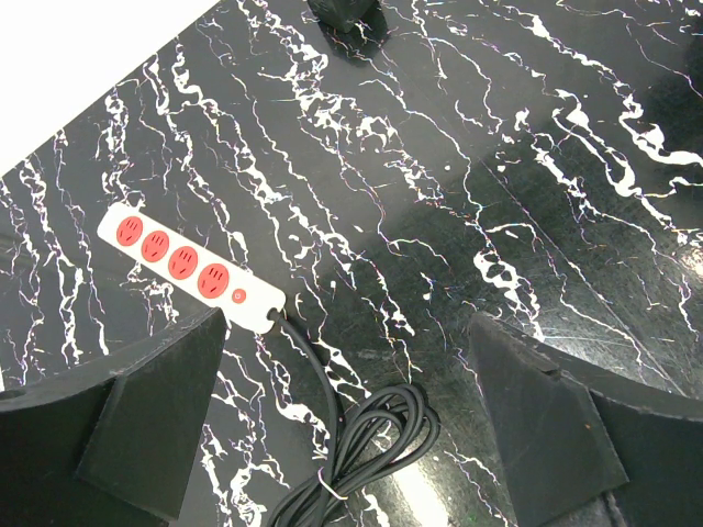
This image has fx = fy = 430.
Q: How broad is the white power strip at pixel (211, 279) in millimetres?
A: Approx. 46 millimetres
